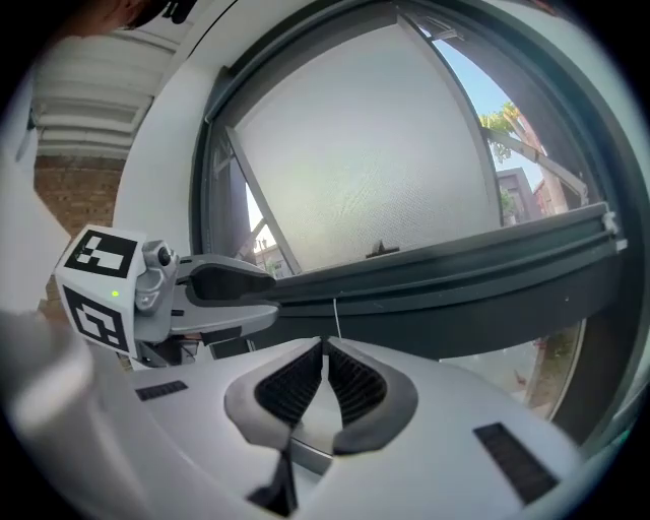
1. What depth would a depth sensor at the camera report for the spot at (295, 205)? Give it in centimetres. Round it. Just the number.
57
2. What's the range from the camera to the spot at (448, 346)? Give it in centimetres. Round it. Just the number.
13
3. Find the distance between the spot at (322, 184) and the camera. Give it in centimetres. Round it. Just the number.
49
